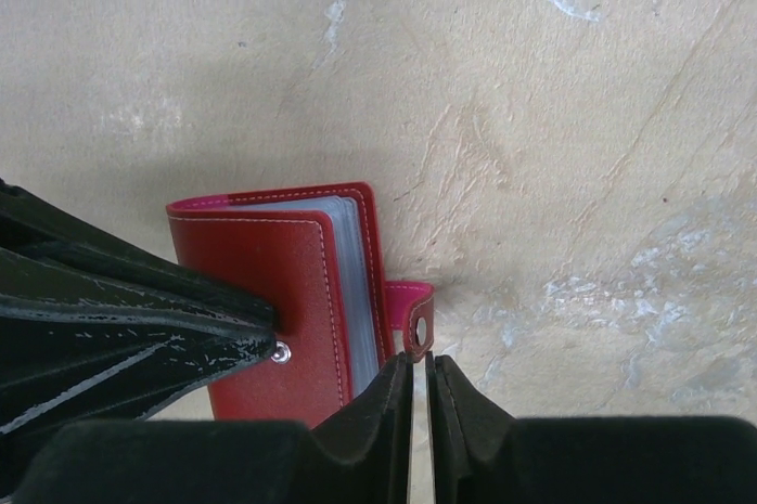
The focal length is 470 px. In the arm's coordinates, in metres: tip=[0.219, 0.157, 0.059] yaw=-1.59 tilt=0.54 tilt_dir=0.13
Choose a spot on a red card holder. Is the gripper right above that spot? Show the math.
Red card holder: at (264, 249)
Where the gripper would land: (430, 327)
Offset right in the picture ≈ -0.054 m
Offset up in the picture ≈ 0.037 m
Picture right, in the arm's axes = (cos(yaw), sin(yaw)) = (cos(-1.59), sin(-1.59)) = (-0.019, -1.000)
Picture up, in the arm's axes = (-sin(yaw), cos(yaw)) = (1.000, -0.019)
Move = offset right · picture right + offset up · picture up = -0.054 · (-0.019, -1.000) + 0.037 · (1.000, -0.019) = (0.038, 0.053) m
New position = tip + move = (0.219, 0.157) + (0.038, 0.053) = (0.257, 0.210) m
Length of the move = √(0.038² + 0.053²) = 0.065 m
Lined up (within 0.02 m)? 0.065 ≥ 0.02, so no
